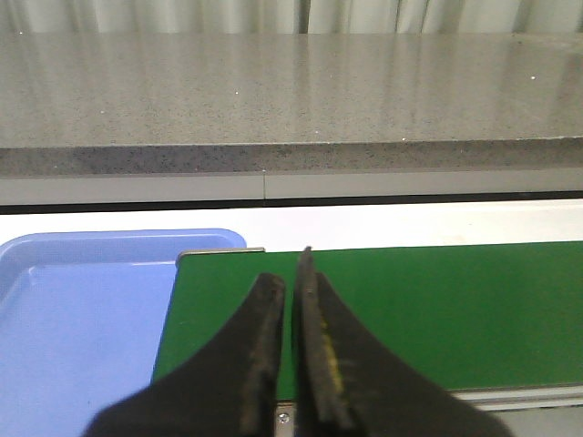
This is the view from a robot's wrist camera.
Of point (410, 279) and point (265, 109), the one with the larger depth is point (265, 109).
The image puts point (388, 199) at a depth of 61.1 cm.
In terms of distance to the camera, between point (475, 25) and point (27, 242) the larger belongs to point (475, 25).
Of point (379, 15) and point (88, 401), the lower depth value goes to point (88, 401).
